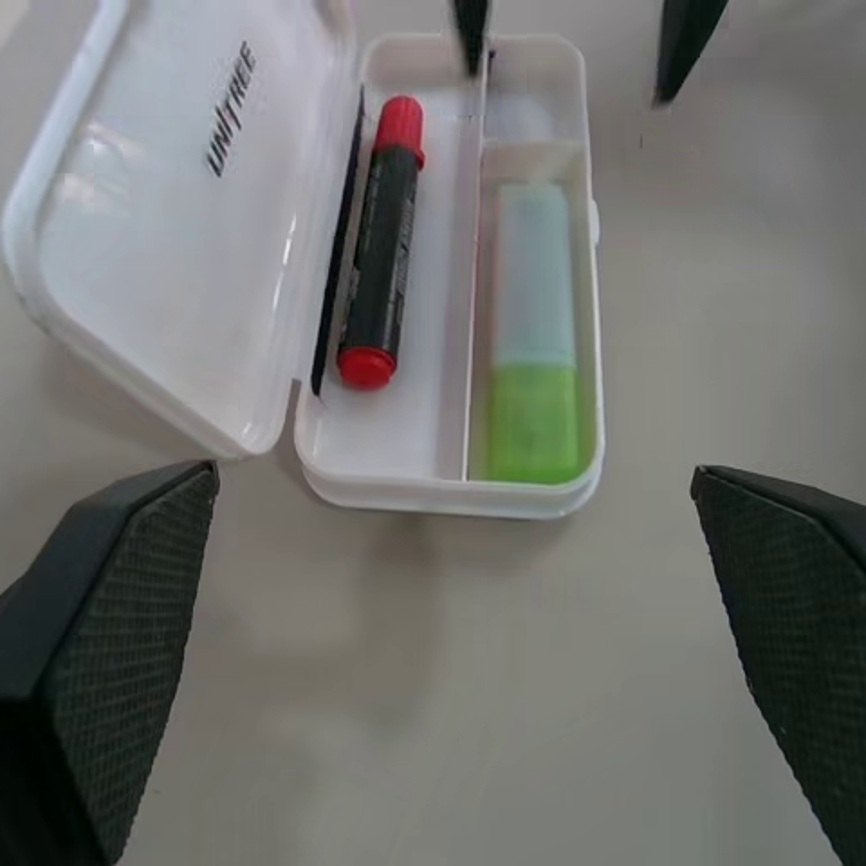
Prompt: depth of the white pencil case at x=446, y=484
Response: 200 millimetres

Prompt: Could you tell me the width of the red marker at x=379, y=237?
Response: 17 millimetres

